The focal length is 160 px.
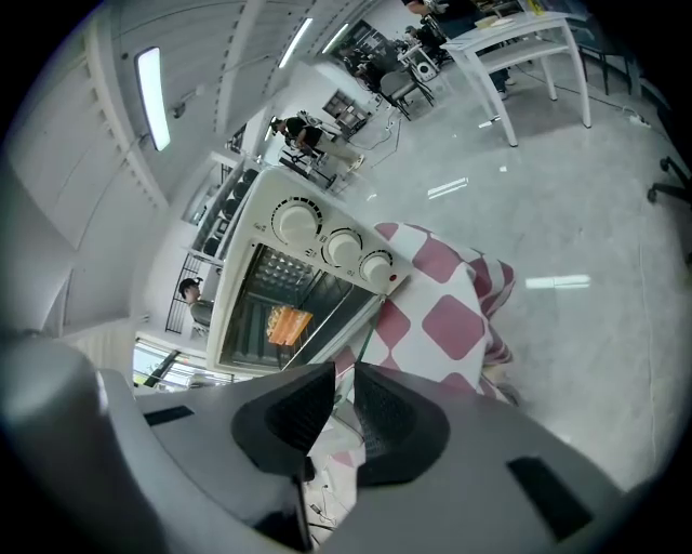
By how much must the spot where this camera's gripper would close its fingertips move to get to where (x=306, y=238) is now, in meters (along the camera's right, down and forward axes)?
(-0.036, -0.098, 0.062)

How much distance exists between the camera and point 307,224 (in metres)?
0.160

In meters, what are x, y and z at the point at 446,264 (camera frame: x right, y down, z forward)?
(0.169, -0.027, 0.250)

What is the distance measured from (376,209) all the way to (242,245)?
197.1cm

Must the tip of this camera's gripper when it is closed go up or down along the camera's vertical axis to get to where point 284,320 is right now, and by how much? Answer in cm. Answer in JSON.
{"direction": "down", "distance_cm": 3.2}

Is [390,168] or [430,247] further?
[390,168]

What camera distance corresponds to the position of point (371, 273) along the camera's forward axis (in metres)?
0.222

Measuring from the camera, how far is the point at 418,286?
0.277 m

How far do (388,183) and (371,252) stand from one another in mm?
2092

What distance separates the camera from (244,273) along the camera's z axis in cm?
18.5

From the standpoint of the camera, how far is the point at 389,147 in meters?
2.156

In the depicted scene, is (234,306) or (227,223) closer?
(234,306)

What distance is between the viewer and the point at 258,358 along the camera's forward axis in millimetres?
369

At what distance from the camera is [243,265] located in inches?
6.91

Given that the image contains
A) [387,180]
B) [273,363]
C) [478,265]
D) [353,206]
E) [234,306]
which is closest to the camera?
[234,306]

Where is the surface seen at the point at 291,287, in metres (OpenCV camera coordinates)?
(-0.180, 0.023, 0.516)

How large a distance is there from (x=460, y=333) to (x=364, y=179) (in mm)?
2820

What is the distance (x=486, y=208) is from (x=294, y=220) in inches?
51.16

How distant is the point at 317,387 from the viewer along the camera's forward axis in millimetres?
82

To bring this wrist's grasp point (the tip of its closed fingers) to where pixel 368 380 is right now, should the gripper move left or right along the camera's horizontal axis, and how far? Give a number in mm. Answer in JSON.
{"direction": "right", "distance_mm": 20}

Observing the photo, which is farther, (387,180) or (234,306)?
(387,180)

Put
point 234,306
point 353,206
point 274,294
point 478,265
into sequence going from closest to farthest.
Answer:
point 234,306, point 478,265, point 274,294, point 353,206

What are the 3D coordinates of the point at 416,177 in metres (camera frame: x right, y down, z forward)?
(0.757, -1.101, 1.496)

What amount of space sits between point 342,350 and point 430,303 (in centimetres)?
22.9

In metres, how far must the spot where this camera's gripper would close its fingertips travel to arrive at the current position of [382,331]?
0.214

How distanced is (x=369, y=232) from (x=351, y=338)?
246 mm

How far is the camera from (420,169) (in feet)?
4.895
